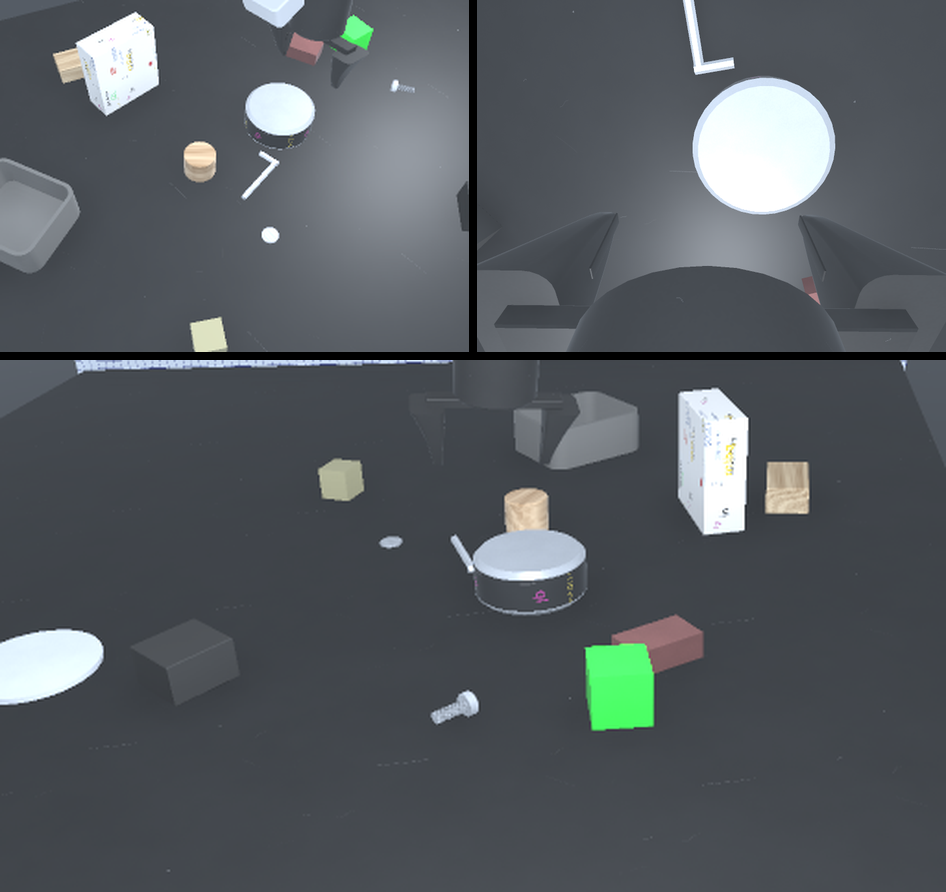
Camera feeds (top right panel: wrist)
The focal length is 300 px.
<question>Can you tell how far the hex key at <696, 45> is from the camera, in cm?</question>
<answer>Approx. 18.9 centimetres.</answer>
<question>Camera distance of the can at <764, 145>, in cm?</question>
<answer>Approx. 17.7 centimetres.</answer>
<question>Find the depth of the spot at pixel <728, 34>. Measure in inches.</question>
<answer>Approx. 7.5 inches.</answer>
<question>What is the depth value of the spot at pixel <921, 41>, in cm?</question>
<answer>Approx. 18.1 centimetres.</answer>
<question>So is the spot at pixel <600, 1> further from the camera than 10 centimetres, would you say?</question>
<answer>Yes.</answer>
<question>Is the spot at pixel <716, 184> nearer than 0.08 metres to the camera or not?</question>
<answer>No.</answer>
